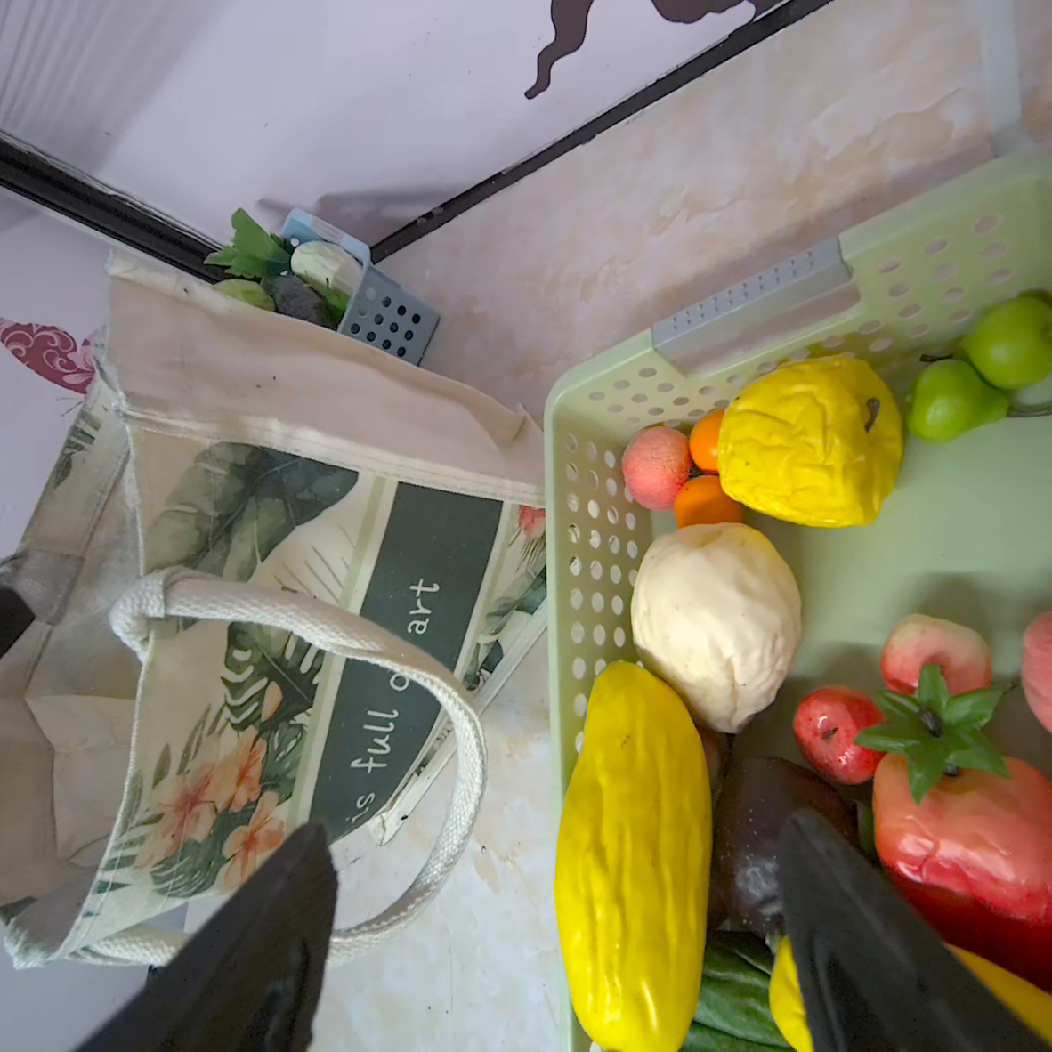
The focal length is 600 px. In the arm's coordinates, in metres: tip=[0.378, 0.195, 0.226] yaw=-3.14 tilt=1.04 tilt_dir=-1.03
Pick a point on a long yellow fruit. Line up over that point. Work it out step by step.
Long yellow fruit: at (630, 852)
Going straight down, the gripper lands at: (862, 791)
Error right in the picture ≈ -0.063 m
Error up in the picture ≈ -0.018 m
Picture right, in the arm's axes = (cos(yaw), sin(yaw)) = (cos(-3.14), sin(-3.14)) = (-1.000, -0.002)
Picture up, in the arm's axes = (-sin(yaw), cos(yaw)) = (0.002, -1.000)
Move = error right × picture right + error up × picture up = -0.063 × (-1.000, -0.002) + (-0.018) × (0.002, -1.000) = (0.063, 0.018) m
Goal = tip + move = (0.378, 0.195) + (0.063, 0.018) = (0.441, 0.213) m
Distance to move = √(0.063² + 0.018²) = 0.066 m
Lined up before the move (within 0.02 m)? 0.066 ≥ 0.02, so no
